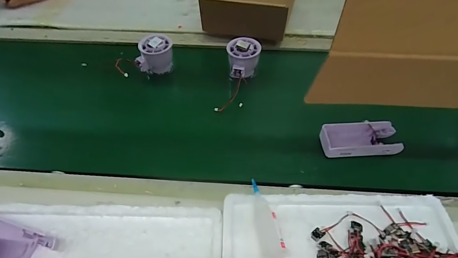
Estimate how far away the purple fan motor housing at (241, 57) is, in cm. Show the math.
Edges: (243, 36), (243, 78)
True size ≈ 7.2 cm
Apparent size = 78 − 36 = 42 px
Focal length ≈ 290 px
Distance = focal length × true size ÷ apparent size = 290 × 7.2 ÷ 42 = 49.7 cm
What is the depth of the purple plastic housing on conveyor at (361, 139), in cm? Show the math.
Edges: (322, 148), (402, 143)
True size ≈ 11.7 cm
Apparent size = √((402 − 322)² + (148 − 143)²) = 80 px
Distance = focal length × true size ÷ apparent size = 290 × 11.7 ÷ 80 = 42.4 cm
